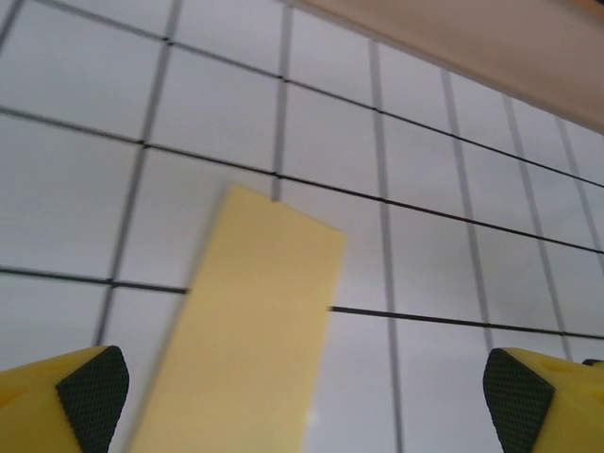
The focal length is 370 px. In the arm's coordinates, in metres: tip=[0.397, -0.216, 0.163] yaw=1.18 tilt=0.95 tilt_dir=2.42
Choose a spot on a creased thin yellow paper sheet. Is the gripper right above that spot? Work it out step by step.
Creased thin yellow paper sheet: at (231, 392)
Spot straight below the gripper: (197, 381)
Gap right in the picture ≈ 0.022 m
Gap up in the picture ≈ -0.006 m
Picture right, in the arm's axes = (cos(yaw), sin(yaw)) = (cos(1.18), sin(1.18)) = (0.381, 0.925)
Picture up, in the arm's axes = (-sin(yaw), cos(yaw)) = (-0.925, 0.381)
Move = gap right × picture right + gap up × picture up = 0.022 × (0.381, 0.925) + (-0.006) × (-0.925, 0.381) = (0.014, 0.018) m
Target = tip + move = (0.397, -0.216) + (0.014, 0.018) = (0.411, -0.198) m
Length of the move = √(0.014² + 0.018²) = 0.023 m
Lined up (within 0.02 m)? 0.023 ≥ 0.02, so no
